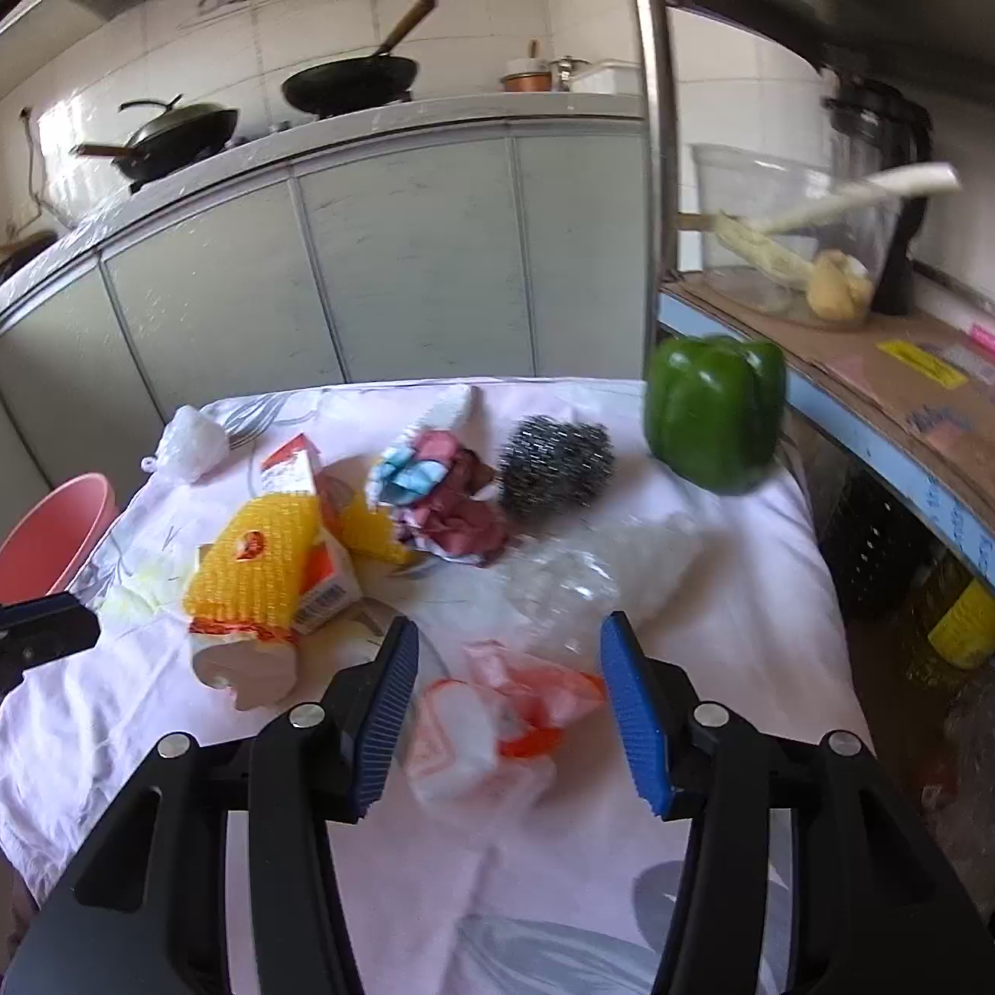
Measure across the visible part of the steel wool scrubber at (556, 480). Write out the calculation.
Actual size ≈ 5.5 cm
Opposite edges: (556, 419), (556, 519)
Size in pixels = 519 - 419 = 100 px
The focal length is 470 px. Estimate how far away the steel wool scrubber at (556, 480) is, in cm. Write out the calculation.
Depth = focal length · actual size / size in pixels = 470 · 5.5 / 100 = 25.9 cm
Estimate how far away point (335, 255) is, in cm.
70.7
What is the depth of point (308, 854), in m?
0.045
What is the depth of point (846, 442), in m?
0.288
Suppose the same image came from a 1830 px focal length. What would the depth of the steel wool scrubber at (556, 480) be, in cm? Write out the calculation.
Depth = focal length · actual size / size in pixels = 1830 · 5.5 / 100 = 100.7 cm
